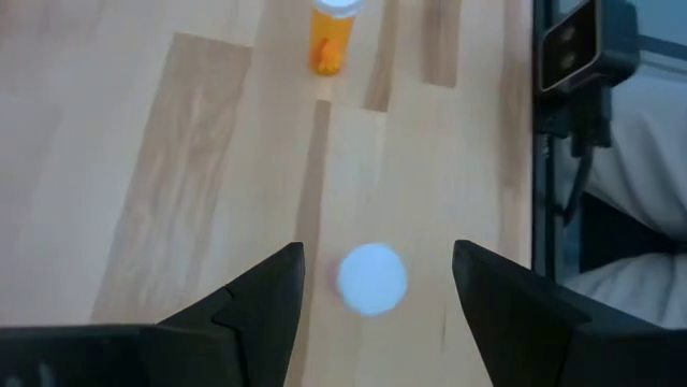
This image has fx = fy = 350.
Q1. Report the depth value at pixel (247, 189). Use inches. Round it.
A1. 8

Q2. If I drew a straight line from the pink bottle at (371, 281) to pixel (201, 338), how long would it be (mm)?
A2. 89

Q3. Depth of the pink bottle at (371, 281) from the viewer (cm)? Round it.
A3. 13

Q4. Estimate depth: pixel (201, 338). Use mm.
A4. 48

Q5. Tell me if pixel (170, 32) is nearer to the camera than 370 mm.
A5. yes

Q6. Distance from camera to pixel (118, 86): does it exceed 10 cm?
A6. yes

